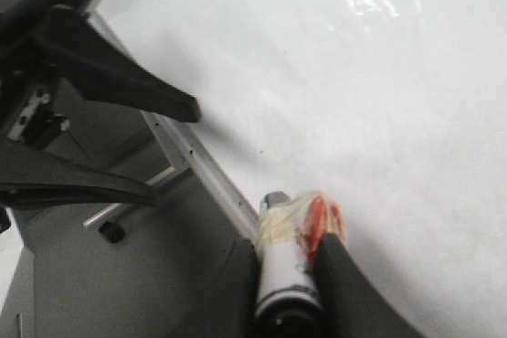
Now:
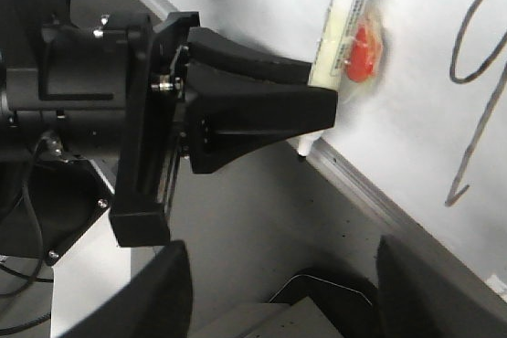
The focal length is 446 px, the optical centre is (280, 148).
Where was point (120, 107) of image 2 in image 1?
moved
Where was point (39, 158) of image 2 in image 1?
moved
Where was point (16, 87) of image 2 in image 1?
moved
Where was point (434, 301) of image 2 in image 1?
on the gripper
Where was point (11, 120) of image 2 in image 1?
moved
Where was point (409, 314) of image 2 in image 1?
on the gripper
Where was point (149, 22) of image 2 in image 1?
moved
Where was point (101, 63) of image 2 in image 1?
moved
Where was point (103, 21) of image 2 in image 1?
moved
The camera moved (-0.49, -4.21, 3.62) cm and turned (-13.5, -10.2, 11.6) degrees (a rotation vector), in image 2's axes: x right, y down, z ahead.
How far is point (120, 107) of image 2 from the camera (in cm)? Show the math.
Match in image 1: it moved, so can't triangulate
Estimated depth ≈ 18.6 cm
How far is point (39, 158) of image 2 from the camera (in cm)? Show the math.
Match in image 1: it moved, so can't triangulate
Estimated depth ≈ 20.4 cm
